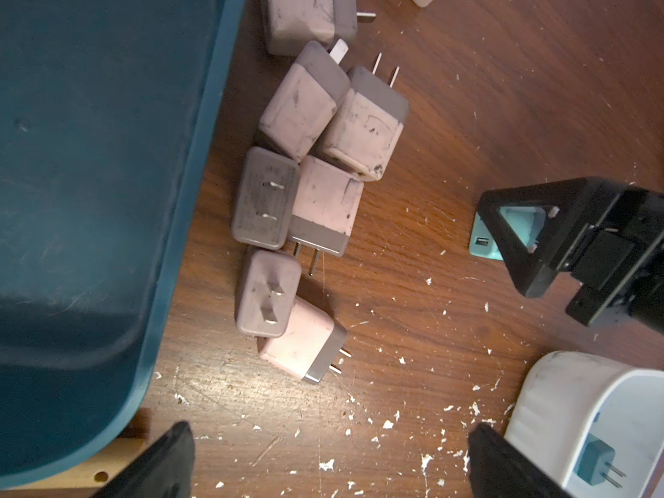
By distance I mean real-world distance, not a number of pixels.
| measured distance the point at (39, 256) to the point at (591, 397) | 15.5 inches |
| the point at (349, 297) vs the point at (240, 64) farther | the point at (349, 297) |
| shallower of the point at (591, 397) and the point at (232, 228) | the point at (232, 228) |
